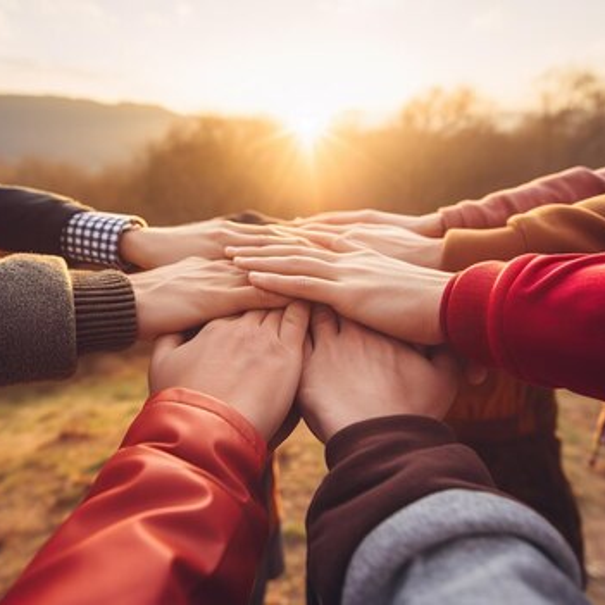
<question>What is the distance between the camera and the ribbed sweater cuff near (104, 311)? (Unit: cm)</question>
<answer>49.2 cm</answer>
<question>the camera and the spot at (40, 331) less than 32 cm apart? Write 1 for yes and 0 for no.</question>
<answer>0</answer>
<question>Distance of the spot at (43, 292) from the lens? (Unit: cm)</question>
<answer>45.2 cm</answer>
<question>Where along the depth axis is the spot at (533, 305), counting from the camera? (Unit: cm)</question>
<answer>38.3 cm</answer>
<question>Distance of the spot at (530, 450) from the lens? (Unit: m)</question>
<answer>0.609 m</answer>
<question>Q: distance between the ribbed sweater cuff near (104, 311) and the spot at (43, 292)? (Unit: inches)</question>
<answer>2.3 in</answer>
